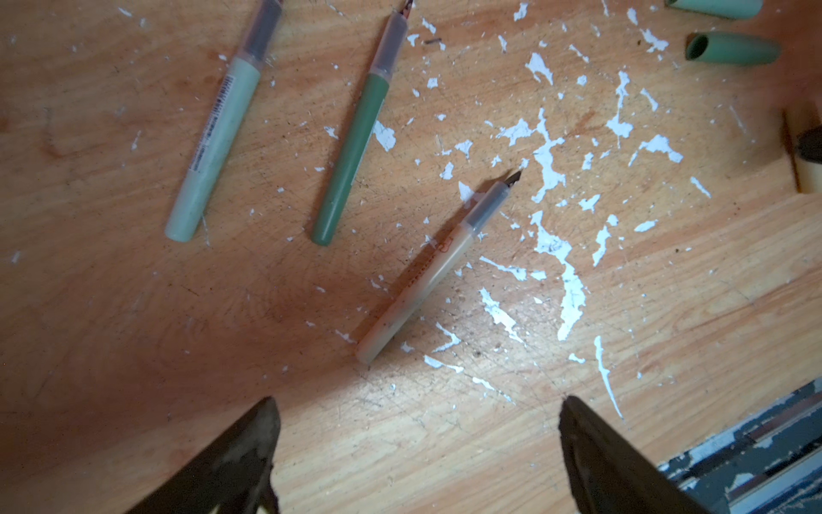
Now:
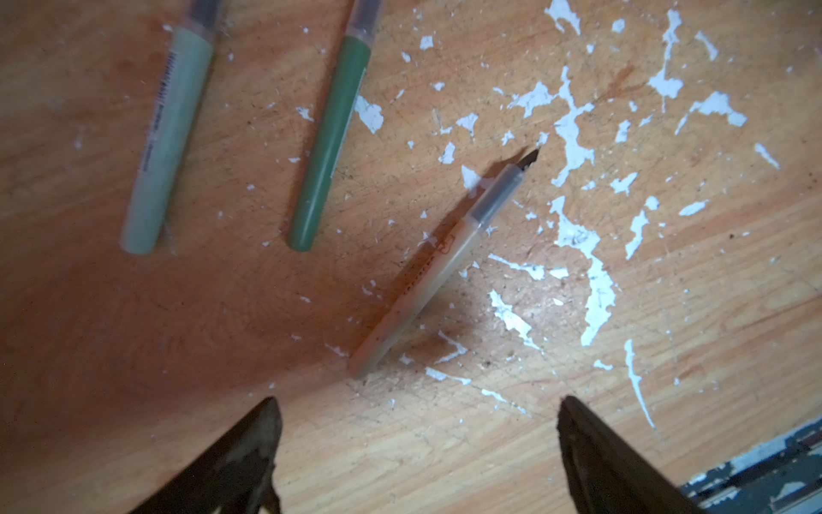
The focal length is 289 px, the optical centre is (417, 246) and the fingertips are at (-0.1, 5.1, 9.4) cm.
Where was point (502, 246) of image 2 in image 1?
[491, 250]
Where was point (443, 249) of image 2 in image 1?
[443, 248]
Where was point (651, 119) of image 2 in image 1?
[609, 153]
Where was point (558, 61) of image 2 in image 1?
[536, 103]
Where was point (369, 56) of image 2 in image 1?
[387, 90]
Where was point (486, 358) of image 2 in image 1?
[477, 348]
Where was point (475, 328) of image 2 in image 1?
[467, 321]
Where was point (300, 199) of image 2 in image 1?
[324, 201]
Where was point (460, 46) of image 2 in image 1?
[459, 87]
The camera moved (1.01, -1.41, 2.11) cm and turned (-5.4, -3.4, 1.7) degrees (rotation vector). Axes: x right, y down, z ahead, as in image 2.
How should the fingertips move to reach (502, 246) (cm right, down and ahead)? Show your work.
Match in image 1: (491, 250)
Lens distortion: small
Without the rotation = (491, 250) rotated by (5.4, 3.4, -1.7) degrees = (510, 220)
Disparity in y = 220 − 246 = -26 px
Pixels from centre = 220 − 246 = -26 px
Depth = (focal length × move down − pixels from centre × move ahead) ÷ disparity = (289 × (-1.41) − (-26) × 2.11) ÷ (-26) = (-407.49 − (-54.86)) ÷ (-26) = -352.63 ÷ (-26) = 13.6 cm
Right of the camera = (x − centre x) × depth ÷ focal length = (502 − 417) × 13.6 ÷ 289 = 4.0 cm
Down from the camera = (y − centre y) × depth ÷ focal length = (246 − 246) × 13.6 ÷ 289 = 0.0 cm
From the fingertips = (right, down, depth) − fingertips = (4.0, 0.0, 13.6) − (-0.1, 5.1, 9.4) = (4.1, -5.1, 4.2) cm
Between the fingers? no
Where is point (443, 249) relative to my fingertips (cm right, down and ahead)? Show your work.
Match in image 1: (443, 248)
Lens distortion: small
Without the rotation = (443, 248) rotated by (5.4, 3.4, -1.7) degrees = (460, 220)
Disparity in y = 220 − 249 = -29 px
Pixels from centre = 220 − 246 = -26 px
Depth = (focal length × move down − pixels from centre × move ahead) ÷ disparity = (289 × (-1.41) − (-26) × 2.11) ÷ (-29) = (-407.49 − (-54.86)) ÷ (-29) = -352.63 ÷ (-29) = 12.2 cm
Right of the camera = (x − centre x) × depth ÷ focal length = (443 − 417) × 12.2 ÷ 289 = 1.1 cm
Down from the camera = (y − centre y) × depth ÷ focal length = (249 − 246) × 12.2 ÷ 289 = 0.1 cm
From the fingertips = (right, down, depth) − fingertips = (1.1, 0.1, 12.2) − (-0.1, 5.1, 9.4) = (1.2, -5.0, 2.8) cm
Between the fingers? no
